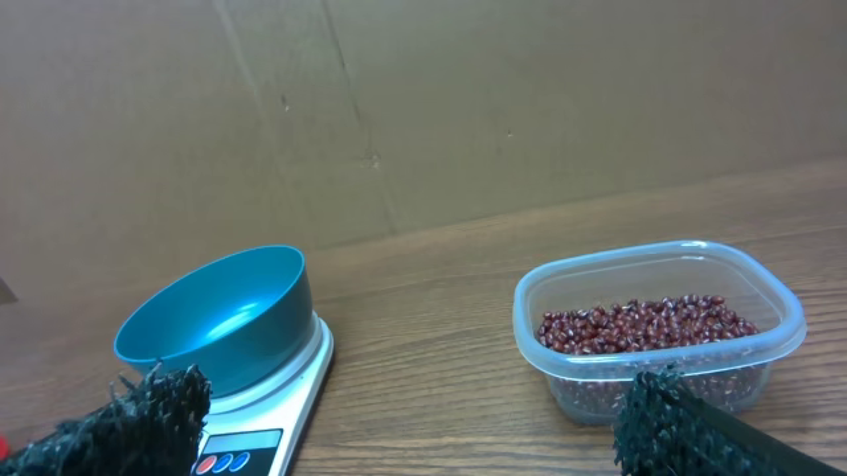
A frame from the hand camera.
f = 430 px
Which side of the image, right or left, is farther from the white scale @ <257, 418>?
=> Right
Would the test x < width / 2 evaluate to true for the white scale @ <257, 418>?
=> Yes
